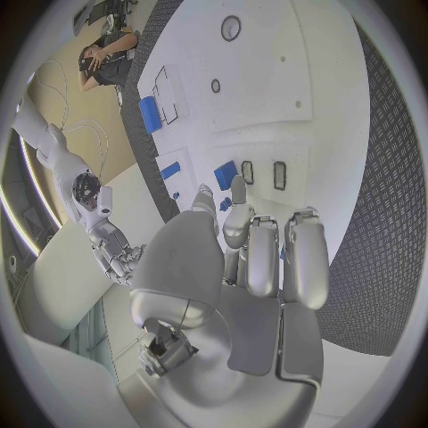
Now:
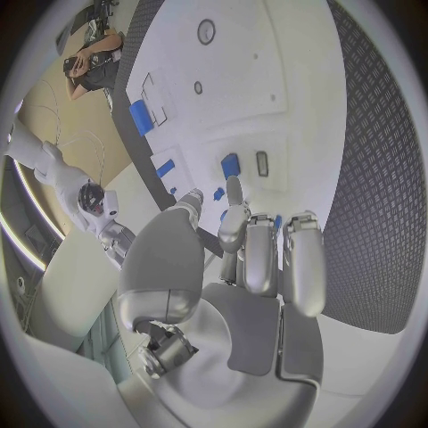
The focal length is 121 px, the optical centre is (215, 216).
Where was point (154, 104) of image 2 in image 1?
[165, 100]
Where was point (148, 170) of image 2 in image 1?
[152, 172]
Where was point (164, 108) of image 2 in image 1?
[176, 105]
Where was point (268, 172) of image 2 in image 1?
[285, 186]
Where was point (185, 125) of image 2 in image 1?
[196, 126]
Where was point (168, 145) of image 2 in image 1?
[175, 147]
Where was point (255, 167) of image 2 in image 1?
[271, 178]
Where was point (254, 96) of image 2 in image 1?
[278, 101]
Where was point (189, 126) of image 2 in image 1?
[201, 127]
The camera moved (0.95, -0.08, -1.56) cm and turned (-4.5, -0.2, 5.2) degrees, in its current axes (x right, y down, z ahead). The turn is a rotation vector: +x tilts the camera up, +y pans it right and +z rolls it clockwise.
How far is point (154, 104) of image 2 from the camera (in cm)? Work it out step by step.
In image 1: (165, 100)
Lens distortion: too large to triangulate
Depth ≈ 14.6 cm
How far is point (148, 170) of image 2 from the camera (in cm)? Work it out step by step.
In image 1: (152, 172)
Lens distortion: too large to triangulate
Depth ≈ 42.2 cm
